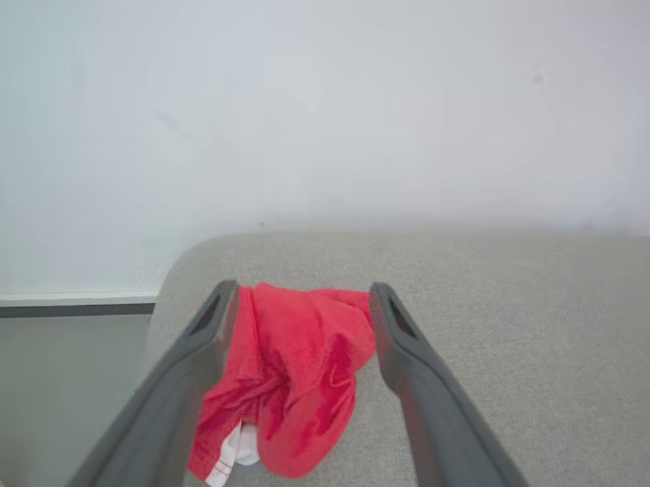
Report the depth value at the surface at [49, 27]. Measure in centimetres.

36.6 centimetres

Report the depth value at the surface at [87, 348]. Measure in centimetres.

62.7 centimetres

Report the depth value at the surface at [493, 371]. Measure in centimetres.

30.7 centimetres

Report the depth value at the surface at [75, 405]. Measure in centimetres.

54.2 centimetres

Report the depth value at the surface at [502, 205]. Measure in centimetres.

62.1 centimetres

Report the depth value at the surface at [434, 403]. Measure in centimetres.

6.7 centimetres

